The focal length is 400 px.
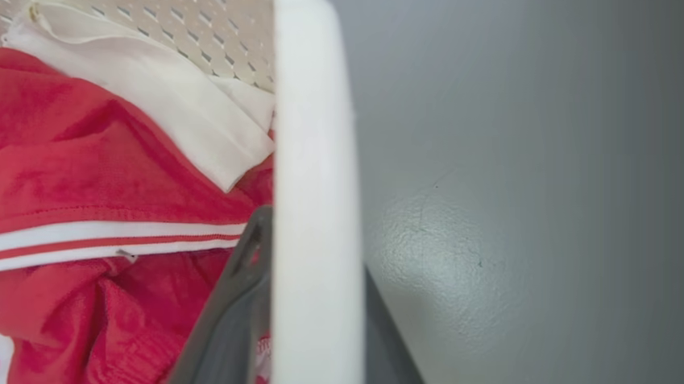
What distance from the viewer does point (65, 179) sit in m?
0.15

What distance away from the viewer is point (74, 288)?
14.9cm

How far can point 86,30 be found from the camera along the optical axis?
0.16m

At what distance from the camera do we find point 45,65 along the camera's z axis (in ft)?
0.54

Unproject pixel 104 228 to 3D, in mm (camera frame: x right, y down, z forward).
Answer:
(-100, 16, 153)

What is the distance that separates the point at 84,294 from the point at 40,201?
43 mm

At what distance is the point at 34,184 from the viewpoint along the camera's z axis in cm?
14.7

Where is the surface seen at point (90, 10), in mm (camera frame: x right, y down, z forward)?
(-114, -84, 162)

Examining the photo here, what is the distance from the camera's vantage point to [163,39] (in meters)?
0.17

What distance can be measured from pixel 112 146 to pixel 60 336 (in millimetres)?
84

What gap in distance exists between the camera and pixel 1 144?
0.15m

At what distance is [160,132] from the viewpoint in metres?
0.18

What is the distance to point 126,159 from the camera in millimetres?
169

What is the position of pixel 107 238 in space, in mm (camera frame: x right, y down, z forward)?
(-98, 20, 153)
